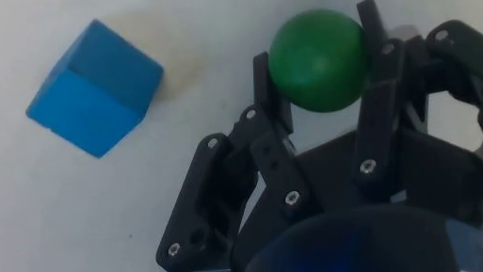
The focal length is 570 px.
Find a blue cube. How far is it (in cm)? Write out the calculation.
Pixel: (95, 96)
Edges: (67, 139), (130, 44)
Size in the image = sqrt((130 - 67)**2 + (139 - 44)**2) = 114 px
True size ~ 6.7 cm
Depth = focal length * true size / size in the image = 570 * 6.7 / 114 = 33.5 cm
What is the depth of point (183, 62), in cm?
34.7
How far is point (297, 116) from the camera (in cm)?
36.6
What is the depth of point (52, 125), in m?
0.324
